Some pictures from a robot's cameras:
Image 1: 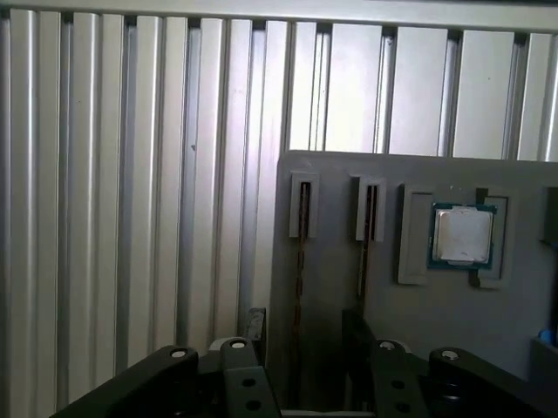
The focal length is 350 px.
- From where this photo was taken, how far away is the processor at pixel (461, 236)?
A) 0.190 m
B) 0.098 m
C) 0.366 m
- A)
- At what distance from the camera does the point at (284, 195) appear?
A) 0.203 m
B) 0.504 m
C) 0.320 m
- A)
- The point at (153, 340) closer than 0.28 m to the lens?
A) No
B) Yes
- B)
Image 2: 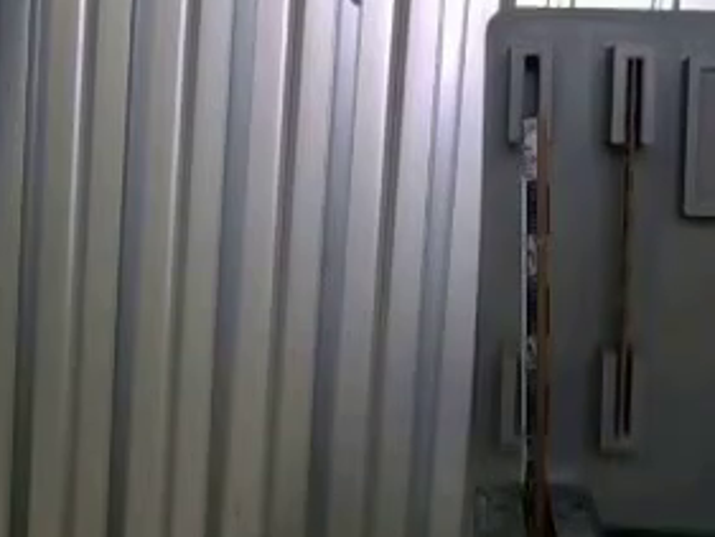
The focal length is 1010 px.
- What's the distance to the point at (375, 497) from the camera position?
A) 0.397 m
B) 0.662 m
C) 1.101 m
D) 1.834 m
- A)
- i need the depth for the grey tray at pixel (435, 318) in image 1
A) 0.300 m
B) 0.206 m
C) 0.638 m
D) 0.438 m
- B)
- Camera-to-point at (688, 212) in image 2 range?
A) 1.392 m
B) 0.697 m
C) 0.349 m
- C)
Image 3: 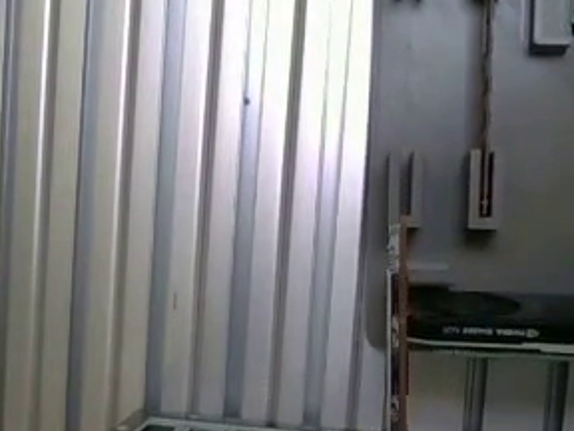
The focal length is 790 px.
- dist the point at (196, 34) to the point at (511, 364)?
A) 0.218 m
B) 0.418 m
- A)
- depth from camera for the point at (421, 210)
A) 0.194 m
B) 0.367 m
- B)
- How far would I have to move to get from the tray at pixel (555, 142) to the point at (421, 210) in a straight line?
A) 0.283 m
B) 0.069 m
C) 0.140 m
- B)
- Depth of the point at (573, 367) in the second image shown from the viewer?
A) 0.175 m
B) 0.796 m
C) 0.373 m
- C)
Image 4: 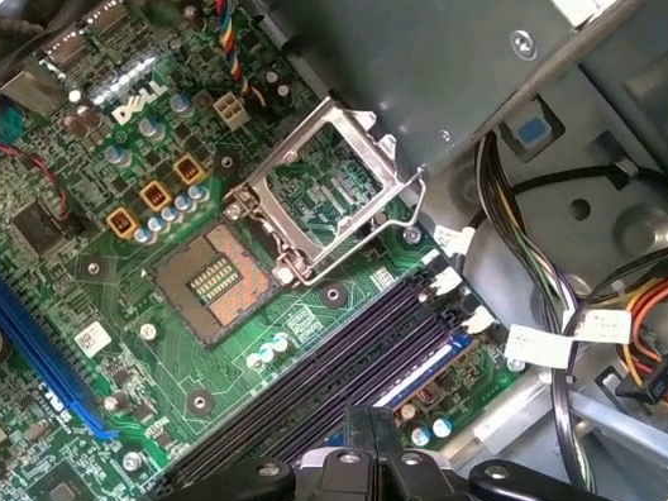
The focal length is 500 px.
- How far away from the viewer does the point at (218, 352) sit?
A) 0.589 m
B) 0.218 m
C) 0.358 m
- B)
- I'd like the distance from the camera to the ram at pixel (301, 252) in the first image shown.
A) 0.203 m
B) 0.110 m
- A)
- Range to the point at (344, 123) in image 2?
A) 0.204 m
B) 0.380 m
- B)
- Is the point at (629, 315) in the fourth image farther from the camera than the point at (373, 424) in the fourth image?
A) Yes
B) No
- A)
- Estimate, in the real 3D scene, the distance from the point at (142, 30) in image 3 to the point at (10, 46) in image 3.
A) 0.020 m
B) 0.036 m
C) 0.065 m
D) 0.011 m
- C)
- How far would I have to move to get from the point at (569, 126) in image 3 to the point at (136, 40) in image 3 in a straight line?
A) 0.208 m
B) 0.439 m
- A)
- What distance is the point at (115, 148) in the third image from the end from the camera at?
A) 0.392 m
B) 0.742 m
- A)
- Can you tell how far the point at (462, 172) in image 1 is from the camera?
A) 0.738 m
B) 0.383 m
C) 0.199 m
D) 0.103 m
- C)
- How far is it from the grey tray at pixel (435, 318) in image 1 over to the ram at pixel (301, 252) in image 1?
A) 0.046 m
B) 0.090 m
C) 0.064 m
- B)
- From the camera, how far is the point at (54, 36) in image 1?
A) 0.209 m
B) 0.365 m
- A)
